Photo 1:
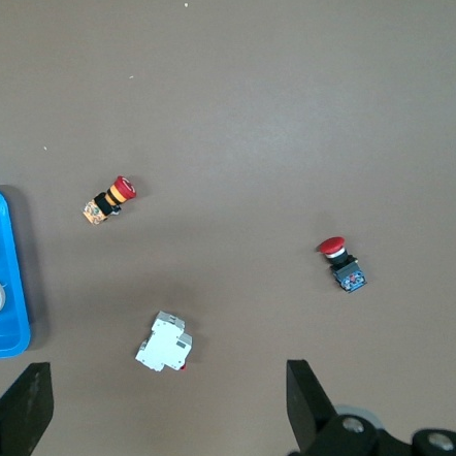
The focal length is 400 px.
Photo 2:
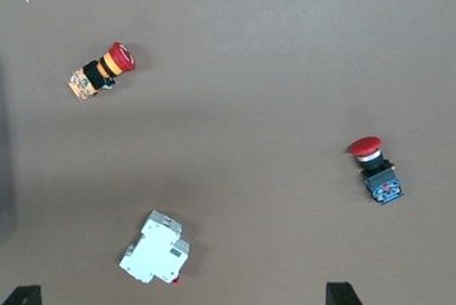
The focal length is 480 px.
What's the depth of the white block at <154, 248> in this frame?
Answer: approx. 592 mm
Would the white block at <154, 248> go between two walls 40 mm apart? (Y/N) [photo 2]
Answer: N
